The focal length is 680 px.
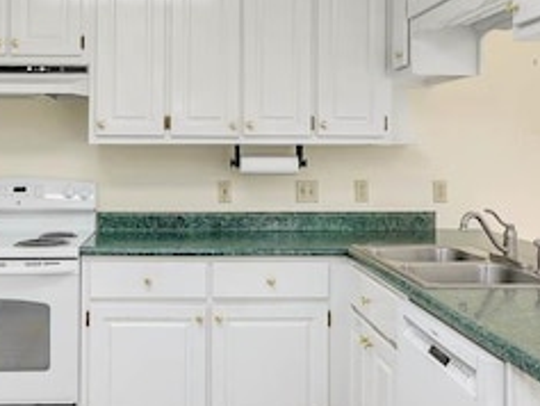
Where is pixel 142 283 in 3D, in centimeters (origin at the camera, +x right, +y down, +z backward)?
(-55, 34, -283)

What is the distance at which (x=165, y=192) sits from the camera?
3381 millimetres

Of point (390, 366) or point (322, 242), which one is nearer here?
point (390, 366)

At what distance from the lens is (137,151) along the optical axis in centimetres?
335

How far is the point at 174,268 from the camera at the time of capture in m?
2.85

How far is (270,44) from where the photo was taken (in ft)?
10.2

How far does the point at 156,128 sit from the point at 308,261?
91 cm

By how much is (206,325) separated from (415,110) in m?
1.56

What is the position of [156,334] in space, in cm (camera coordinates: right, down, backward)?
(-49, 55, -286)

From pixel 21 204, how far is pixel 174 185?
76 cm

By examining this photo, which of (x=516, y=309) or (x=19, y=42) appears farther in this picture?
(x=19, y=42)

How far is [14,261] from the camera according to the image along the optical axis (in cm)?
268

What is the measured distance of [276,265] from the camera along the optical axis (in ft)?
9.60

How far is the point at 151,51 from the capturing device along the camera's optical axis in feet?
10.00

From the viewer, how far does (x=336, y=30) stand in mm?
3174

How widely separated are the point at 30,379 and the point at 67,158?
1104 millimetres

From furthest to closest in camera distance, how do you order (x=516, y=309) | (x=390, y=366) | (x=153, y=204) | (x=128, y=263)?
(x=153, y=204)
(x=128, y=263)
(x=390, y=366)
(x=516, y=309)

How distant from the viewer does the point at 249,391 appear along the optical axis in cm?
292

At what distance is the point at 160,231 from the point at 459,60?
157cm

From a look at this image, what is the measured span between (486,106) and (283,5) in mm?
1193

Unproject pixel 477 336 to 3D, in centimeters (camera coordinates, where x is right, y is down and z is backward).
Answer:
(44, 29, -157)

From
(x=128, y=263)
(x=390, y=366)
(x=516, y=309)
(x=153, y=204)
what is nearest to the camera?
(x=516, y=309)

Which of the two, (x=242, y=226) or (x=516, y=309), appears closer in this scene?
(x=516, y=309)
